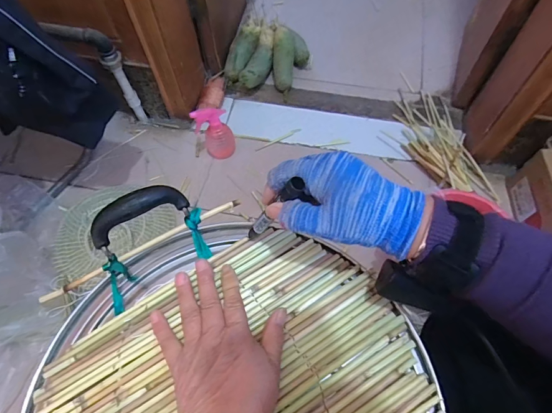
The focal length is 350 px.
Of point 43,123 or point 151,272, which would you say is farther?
point 43,123

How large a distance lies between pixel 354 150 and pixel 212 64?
1.694ft

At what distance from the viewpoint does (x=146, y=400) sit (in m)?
0.32

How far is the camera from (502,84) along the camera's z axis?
0.82 m

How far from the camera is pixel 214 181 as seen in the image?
97.2cm

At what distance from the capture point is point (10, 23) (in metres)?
0.54

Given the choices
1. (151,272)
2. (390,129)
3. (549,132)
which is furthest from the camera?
(390,129)

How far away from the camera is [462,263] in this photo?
262 millimetres

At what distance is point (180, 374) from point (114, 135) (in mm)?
913

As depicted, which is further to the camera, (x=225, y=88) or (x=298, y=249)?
(x=225, y=88)

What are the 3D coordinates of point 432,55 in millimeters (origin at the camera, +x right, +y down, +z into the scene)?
(525, -510, 1182)

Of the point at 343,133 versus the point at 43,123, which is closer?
the point at 43,123

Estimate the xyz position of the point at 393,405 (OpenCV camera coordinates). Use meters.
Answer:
(0.105, 0.179, 0.314)

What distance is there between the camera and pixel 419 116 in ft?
3.38

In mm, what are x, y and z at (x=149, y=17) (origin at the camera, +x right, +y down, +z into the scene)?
(-277, -415, 771)

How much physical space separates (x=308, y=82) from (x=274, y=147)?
288mm

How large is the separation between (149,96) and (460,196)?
33.47 inches

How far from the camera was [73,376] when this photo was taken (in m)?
0.33

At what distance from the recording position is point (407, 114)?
41.40 inches

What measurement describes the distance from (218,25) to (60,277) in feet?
2.70

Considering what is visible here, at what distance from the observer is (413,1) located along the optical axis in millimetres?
1354

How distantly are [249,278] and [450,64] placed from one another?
1.11 m

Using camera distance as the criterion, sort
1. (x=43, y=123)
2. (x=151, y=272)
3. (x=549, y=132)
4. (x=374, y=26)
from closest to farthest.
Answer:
(x=151, y=272)
(x=43, y=123)
(x=549, y=132)
(x=374, y=26)
